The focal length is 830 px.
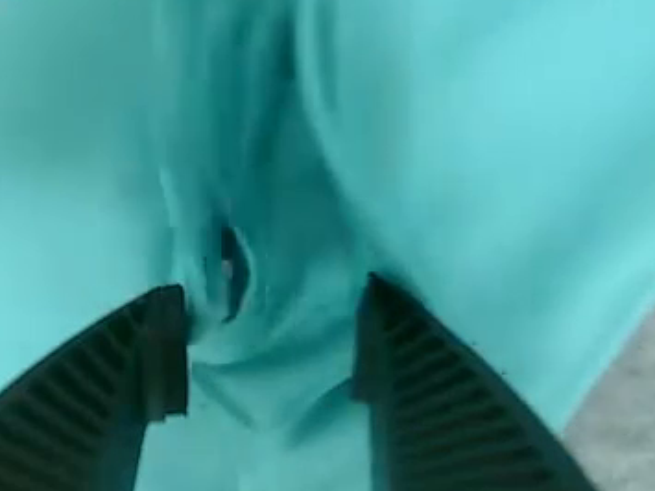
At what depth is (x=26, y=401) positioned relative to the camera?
100 mm

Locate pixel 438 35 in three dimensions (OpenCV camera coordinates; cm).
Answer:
(1.7, -3.1, 12.6)

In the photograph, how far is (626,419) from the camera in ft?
0.532

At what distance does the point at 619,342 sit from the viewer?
0.475ft

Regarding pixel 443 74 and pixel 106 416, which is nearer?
pixel 106 416

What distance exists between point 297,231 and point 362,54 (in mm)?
31

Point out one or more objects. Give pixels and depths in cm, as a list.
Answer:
- teal shirt (534, 37): 12.6 cm

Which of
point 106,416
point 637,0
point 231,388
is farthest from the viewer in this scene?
point 231,388

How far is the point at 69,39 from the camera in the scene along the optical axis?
13.9 cm

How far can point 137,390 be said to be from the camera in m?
0.112

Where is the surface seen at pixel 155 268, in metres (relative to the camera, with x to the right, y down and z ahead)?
(-0.031, 0.004, 0.149)

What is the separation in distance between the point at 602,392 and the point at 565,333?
1.05 inches

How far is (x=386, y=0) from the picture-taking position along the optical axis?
12.4 cm

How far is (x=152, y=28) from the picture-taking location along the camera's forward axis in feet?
0.430

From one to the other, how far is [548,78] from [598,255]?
29mm

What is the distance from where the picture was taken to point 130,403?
0.109 m

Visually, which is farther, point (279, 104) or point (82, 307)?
point (82, 307)

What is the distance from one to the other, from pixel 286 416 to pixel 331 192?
0.133 feet
